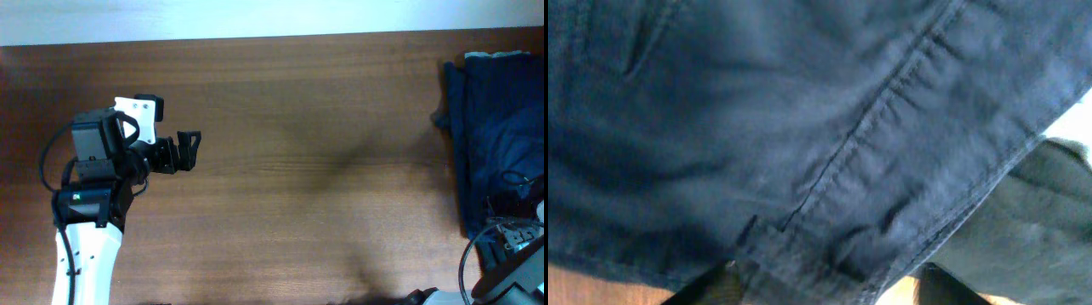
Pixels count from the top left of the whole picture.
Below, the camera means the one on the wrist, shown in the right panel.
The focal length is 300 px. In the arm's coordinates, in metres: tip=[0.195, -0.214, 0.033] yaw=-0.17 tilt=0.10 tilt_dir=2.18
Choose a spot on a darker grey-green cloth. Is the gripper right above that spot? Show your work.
Darker grey-green cloth: pixel (1053, 214)
Spot straight below the gripper: (828, 255)
Error right in the picture ≈ 0.078 m
Error up in the picture ≈ 0.013 m
Picture right, in the arm's axes = (cos(yaw), sin(yaw)) = (cos(-0.17), sin(-0.17)) = (0.986, -0.169)
Picture up, in the arm's axes = (-sin(yaw), cos(yaw)) = (0.169, 0.986)
Move = error right · picture right + error up · picture up = 0.078 · (0.986, -0.169) + 0.013 · (0.169, 0.986) = (0.079, 0.000) m
Target = tip + move = (0.195, -0.214) + (0.079, 0.000) = (0.274, -0.214) m
Length of the move = √(0.079² + 0.000²) = 0.079 m
Lined up (within 0.02 m)? 0.079 ≥ 0.02, so no
